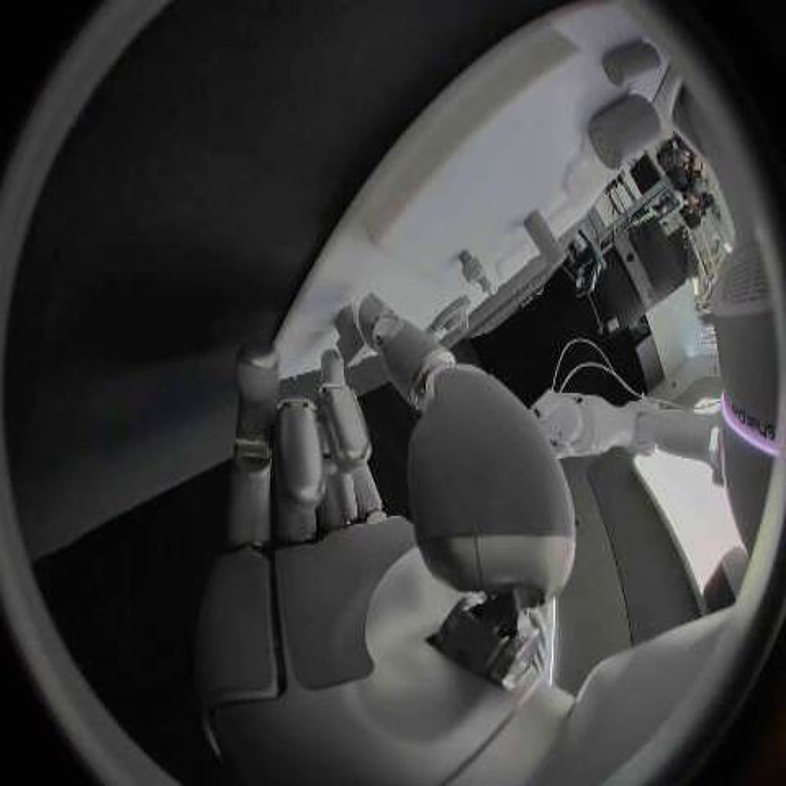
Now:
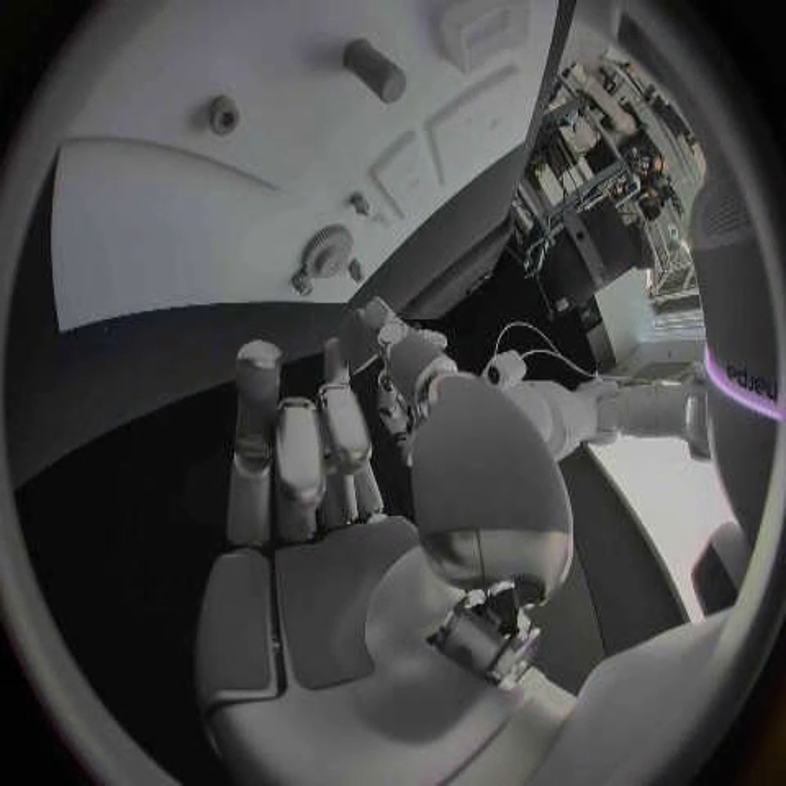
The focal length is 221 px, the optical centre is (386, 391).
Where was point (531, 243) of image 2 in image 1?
[583, 262]
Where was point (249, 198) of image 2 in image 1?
[431, 290]
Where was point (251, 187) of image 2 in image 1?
[436, 284]
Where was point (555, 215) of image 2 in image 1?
[607, 237]
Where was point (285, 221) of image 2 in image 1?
[439, 300]
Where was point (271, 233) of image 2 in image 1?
[428, 308]
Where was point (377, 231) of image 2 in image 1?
[482, 292]
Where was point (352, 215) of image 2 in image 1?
[474, 287]
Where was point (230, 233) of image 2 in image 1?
[409, 312]
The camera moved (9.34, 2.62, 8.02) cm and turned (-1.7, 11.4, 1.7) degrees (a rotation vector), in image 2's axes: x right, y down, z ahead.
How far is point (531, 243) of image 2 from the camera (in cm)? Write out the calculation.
In image 1: (583, 262)
Lens distortion: too large to triangulate
Depth ≈ 94.0 cm
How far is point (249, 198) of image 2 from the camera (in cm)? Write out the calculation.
In image 1: (431, 290)
Lens distortion: too large to triangulate
Depth ≈ 11.1 cm
